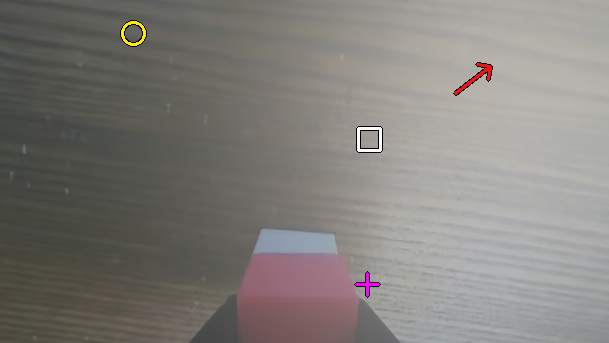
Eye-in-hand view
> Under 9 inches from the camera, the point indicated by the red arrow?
Yes.
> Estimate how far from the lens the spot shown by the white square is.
5.0 inches, roughly.
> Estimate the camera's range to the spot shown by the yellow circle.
It's 4.7 inches away.
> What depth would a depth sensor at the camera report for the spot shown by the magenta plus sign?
5.3 inches.
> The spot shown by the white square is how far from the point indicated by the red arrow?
That's roughly 1.8 inches.
